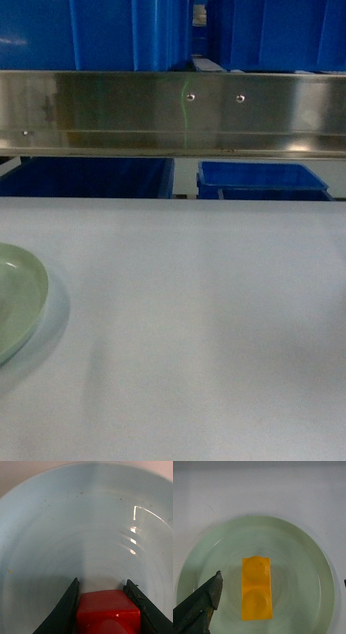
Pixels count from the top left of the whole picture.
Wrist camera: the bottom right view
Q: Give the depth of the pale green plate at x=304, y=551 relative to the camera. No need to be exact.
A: 20 centimeters.
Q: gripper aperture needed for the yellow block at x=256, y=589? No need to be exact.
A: 3 centimeters.
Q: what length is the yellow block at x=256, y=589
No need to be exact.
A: 6 centimeters.
